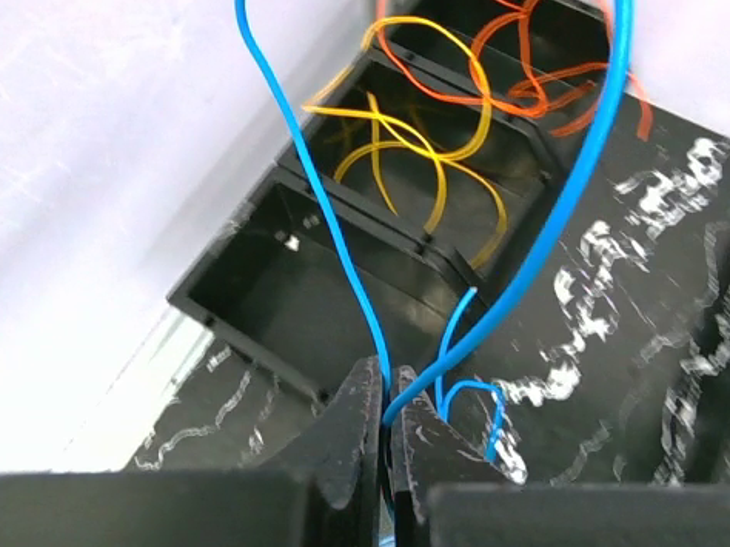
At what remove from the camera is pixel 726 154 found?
1.607 ft

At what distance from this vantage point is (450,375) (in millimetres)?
439

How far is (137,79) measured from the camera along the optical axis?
1.224 ft

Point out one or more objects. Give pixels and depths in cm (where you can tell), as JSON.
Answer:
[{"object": "orange cables", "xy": [529, 57]}, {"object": "black compartment tray", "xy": [251, 296], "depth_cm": 47.2}, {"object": "blue cable", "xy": [619, 34]}, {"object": "yellow cables", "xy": [427, 150]}]

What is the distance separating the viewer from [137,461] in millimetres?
435

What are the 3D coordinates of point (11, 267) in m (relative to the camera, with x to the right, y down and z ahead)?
(-0.203, -0.003, 0.356)

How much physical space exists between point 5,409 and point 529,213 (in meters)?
0.386

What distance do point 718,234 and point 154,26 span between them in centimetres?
43.3

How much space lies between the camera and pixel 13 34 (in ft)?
0.963

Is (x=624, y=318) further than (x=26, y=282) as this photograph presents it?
Yes

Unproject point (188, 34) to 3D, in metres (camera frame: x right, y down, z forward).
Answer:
(-0.111, -0.151, 0.391)

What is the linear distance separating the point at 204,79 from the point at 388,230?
166mm

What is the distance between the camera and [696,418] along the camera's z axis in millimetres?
412

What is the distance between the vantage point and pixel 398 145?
1.683 feet

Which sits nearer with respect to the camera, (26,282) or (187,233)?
(26,282)

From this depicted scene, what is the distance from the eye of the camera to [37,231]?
361 millimetres

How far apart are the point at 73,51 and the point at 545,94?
363 millimetres

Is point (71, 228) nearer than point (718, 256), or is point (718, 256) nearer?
point (71, 228)
